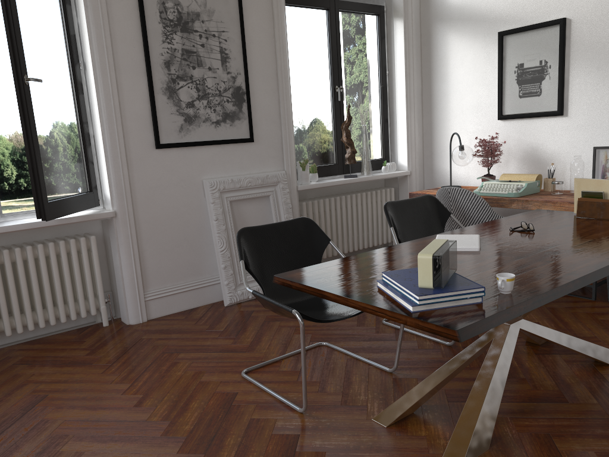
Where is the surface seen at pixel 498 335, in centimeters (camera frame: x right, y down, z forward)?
(97, 48, 264)

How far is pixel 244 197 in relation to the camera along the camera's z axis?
4.57m

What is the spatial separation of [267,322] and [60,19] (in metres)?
2.63

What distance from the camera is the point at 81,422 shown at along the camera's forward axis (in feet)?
8.87

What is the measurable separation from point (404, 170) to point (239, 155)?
2.15 metres

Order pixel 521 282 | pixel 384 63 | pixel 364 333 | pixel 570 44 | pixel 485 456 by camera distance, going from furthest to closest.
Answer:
pixel 384 63, pixel 570 44, pixel 364 333, pixel 485 456, pixel 521 282

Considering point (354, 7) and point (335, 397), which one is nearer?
point (335, 397)

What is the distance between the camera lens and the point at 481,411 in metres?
2.32

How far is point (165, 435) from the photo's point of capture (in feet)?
8.29

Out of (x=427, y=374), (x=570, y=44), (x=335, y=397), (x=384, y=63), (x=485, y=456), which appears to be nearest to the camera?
(x=485, y=456)

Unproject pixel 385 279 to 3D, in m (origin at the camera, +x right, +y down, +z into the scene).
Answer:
(0.32, 0.15, 2.07)

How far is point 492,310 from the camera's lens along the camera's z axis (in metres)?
1.75

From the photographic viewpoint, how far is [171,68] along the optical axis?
4086 mm

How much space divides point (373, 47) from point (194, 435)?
4.58 metres

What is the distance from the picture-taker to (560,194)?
4.38 meters

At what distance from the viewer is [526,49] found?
481 centimetres

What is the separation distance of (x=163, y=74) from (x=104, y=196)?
1046 millimetres

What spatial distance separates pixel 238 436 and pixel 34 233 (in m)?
2.51

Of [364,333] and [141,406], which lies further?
[364,333]

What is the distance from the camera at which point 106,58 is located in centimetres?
377

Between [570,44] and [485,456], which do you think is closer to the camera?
[485,456]

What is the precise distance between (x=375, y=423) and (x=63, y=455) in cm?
145

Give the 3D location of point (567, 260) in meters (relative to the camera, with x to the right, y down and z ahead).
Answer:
(1.15, 0.09, 2.31)
